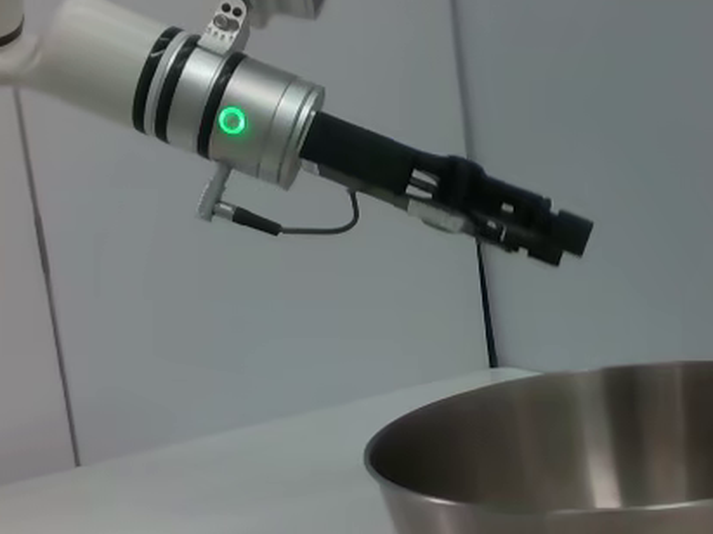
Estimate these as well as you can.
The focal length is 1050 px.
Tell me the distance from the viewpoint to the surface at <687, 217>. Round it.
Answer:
Close to 79 centimetres.
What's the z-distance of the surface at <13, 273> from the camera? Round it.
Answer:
Around 86 centimetres.
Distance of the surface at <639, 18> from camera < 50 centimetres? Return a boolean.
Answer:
false
